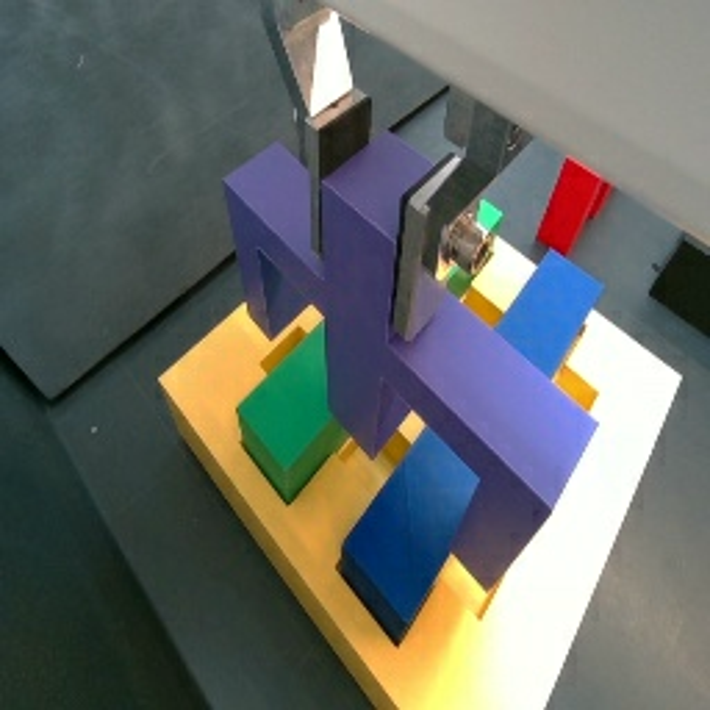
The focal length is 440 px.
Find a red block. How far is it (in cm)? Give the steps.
Position in the image: (581, 192)
Opposite edges: (549, 197), (591, 218)
Apparent size = sqrt((591 - 549)^2 + (218 - 197)^2) = 47 px
True size ≈ 3.8 cm
Distance = focal length * true size / apparent size = 440 * 3.8 / 47 = 35.6 cm
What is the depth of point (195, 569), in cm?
25.7
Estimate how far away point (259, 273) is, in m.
0.20
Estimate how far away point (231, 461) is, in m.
0.23
